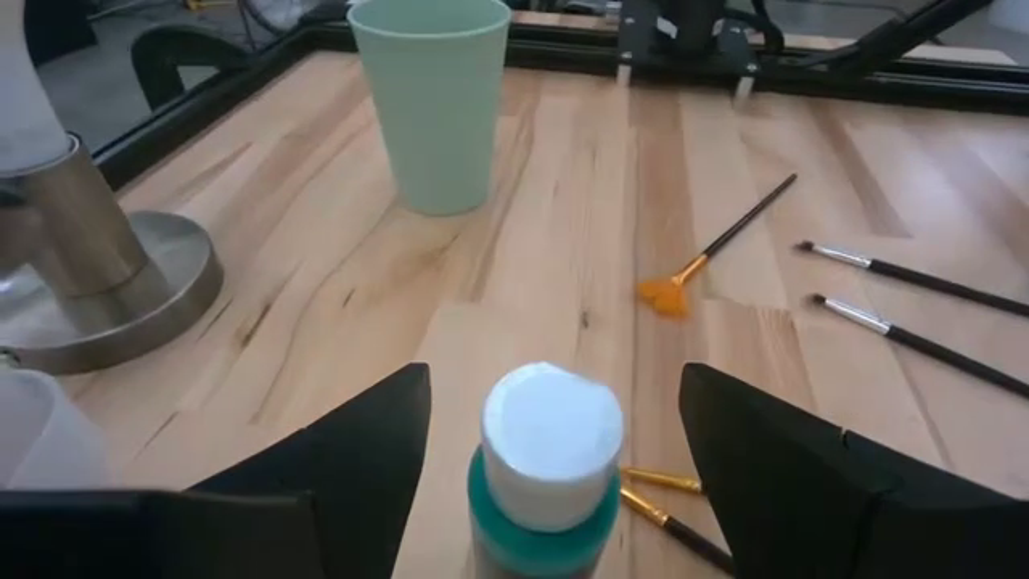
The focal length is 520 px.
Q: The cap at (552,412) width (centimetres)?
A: 2.4 cm.
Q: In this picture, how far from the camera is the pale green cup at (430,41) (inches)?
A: 9.2 in.
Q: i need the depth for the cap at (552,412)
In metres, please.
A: 0.097 m.
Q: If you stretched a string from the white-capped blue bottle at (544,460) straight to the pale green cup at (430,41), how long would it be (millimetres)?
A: 206 mm.
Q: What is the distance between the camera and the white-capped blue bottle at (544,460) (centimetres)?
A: 9.1 cm.
